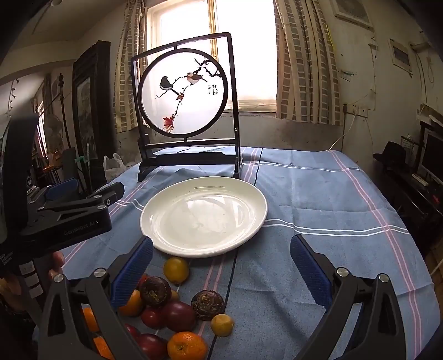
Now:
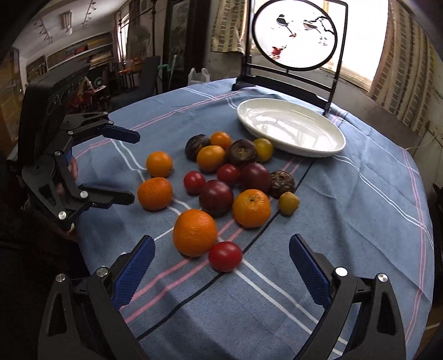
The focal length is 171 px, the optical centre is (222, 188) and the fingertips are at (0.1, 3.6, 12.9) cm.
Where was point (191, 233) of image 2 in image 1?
out of view
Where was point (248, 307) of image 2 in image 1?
out of view
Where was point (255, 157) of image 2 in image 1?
[168, 294]
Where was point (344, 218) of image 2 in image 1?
[290, 304]
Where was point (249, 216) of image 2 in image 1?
out of view
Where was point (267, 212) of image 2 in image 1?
[201, 351]
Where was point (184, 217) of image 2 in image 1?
out of view
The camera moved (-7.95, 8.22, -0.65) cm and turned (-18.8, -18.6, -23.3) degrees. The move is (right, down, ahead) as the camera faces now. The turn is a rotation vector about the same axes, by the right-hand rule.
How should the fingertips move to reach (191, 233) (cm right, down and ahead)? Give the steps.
Match in image 1: out of view, so can't triangulate
Estimated depth ≈ 13.8 cm
Right of the camera ≈ -2.7 cm
Down from the camera ≈ 3.7 cm
Offset = (right, down, depth) - fingertips = (-2.7, 3.7, 13.8) - (0.1, 3.6, 12.9) = (-2.8, 0.1, 0.9) cm
Between the fingers? maybe
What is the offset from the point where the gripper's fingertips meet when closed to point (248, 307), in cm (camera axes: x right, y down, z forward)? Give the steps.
Match in image 1: out of view, so can't triangulate
Estimated depth ≈ 12.3 cm
Right of the camera ≈ 2.3 cm
Down from the camera ≈ 10.5 cm
Offset = (right, down, depth) - fingertips = (2.3, 10.5, 12.3) - (0.1, 3.6, 12.9) = (2.2, 6.9, -0.6) cm
Between the fingers? no
